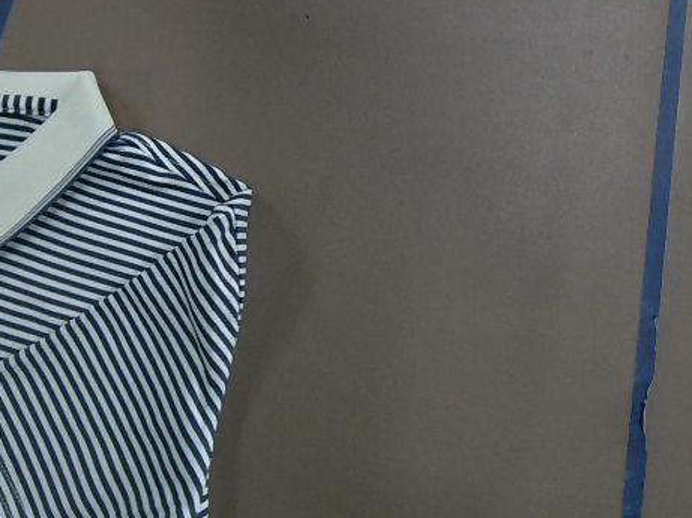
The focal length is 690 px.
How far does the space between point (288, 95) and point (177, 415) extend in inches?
7.34

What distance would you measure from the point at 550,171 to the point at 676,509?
0.184m

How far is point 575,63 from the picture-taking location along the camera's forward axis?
0.388 m

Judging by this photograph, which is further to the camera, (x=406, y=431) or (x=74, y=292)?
(x=74, y=292)

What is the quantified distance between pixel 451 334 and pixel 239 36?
214 millimetres

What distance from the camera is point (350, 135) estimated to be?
0.395m

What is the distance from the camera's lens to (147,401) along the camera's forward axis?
37.9 centimetres

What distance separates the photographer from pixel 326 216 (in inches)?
15.31

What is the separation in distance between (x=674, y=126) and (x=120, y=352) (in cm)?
32.9

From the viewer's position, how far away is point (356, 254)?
15.09 inches

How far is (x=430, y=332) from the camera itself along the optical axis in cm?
37.1

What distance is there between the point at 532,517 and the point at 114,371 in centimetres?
23.0

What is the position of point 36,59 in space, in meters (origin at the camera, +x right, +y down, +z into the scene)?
(-0.185, -0.120, 0.424)

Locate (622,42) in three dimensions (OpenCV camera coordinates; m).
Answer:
(0.160, -0.126, 0.387)

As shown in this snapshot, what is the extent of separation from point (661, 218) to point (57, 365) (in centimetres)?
33.5

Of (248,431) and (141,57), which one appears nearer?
(248,431)

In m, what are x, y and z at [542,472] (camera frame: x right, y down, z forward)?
(0.100, 0.108, 0.352)

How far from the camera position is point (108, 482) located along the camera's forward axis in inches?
14.67

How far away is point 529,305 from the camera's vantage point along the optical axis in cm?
36.7

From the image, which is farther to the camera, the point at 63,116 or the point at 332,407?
the point at 63,116

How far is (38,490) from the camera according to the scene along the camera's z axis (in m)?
0.374
